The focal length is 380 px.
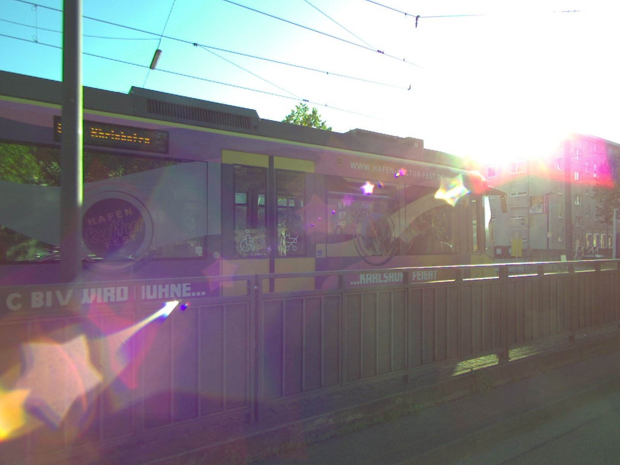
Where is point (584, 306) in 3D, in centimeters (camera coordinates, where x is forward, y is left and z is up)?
(513, -352, -92)

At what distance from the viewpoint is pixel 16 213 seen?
385 centimetres

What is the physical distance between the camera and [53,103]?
2024 mm

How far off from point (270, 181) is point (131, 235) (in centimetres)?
400

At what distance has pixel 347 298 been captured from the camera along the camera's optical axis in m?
6.37

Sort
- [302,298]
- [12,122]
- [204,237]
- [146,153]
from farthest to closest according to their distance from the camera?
[302,298], [204,237], [146,153], [12,122]

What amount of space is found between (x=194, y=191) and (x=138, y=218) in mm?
783

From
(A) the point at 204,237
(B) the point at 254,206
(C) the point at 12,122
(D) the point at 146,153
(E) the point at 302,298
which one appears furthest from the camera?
(E) the point at 302,298

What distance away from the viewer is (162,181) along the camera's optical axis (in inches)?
186

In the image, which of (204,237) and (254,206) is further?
(254,206)

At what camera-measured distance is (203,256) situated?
16.3 ft

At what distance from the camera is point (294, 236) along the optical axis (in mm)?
5776

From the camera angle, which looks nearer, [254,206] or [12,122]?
[12,122]

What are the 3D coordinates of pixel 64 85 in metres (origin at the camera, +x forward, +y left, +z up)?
(2.03, 1.35, 0.78)

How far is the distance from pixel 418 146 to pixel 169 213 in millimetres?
5146

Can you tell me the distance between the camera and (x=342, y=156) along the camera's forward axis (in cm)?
637

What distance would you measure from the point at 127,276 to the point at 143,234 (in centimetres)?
51

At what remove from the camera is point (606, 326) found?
5464mm

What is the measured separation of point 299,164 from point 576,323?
4.19 metres

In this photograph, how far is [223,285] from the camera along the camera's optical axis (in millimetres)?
5134

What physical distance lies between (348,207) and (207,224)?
2397 mm

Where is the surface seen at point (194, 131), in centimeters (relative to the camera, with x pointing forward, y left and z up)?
(498, 153, 128)

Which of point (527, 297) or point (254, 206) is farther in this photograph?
point (254, 206)
